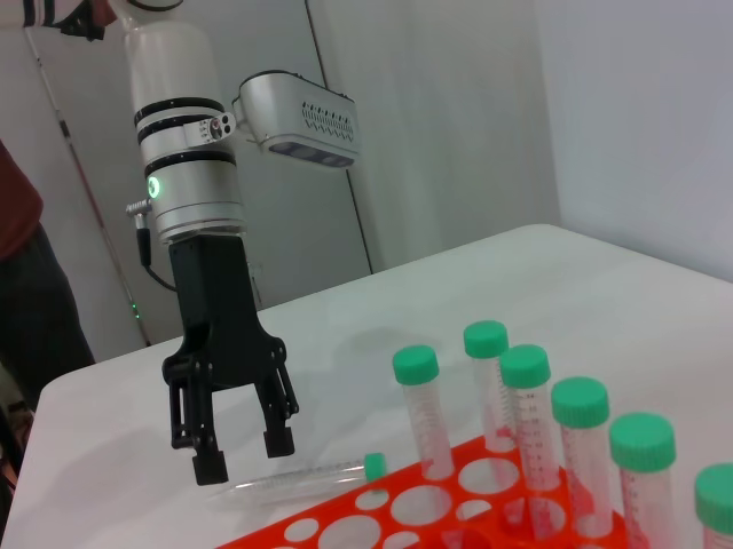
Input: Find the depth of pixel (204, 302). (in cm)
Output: 41.1 cm.
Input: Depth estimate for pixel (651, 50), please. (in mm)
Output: 630 mm.
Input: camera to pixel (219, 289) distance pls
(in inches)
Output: 16.4 in.
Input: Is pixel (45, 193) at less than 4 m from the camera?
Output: Yes.
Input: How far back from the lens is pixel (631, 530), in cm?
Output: 24.9 cm.
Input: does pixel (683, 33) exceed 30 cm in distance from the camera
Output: Yes.
